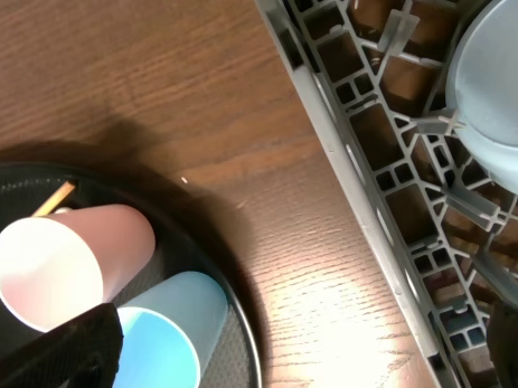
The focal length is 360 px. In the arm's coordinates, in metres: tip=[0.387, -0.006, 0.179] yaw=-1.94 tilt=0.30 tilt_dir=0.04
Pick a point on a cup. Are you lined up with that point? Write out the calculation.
Cup: pixel (173, 318)
Spot straight below the gripper: (334, 206)
Error right in the picture: about -0.094 m
Error up in the picture: about -0.058 m
Picture right, in the arm's axes = (cos(yaw), sin(yaw)) = (cos(-1.94), sin(-1.94)) = (-0.361, -0.933)
Picture up, in the arm's axes = (-sin(yaw), cos(yaw)) = (0.933, -0.361)
Move = error right * picture right + error up * picture up = -0.094 * (-0.361, -0.933) + (-0.058) * (0.933, -0.361) = (-0.020, 0.109) m
Target = tip + move = (0.387, -0.006) + (-0.020, 0.109) = (0.367, 0.103) m
Length of the move = sqrt((-0.020)^2 + 0.109^2) = 0.111 m
Lined up (within 0.02 m)? 0.111 >= 0.02, so no
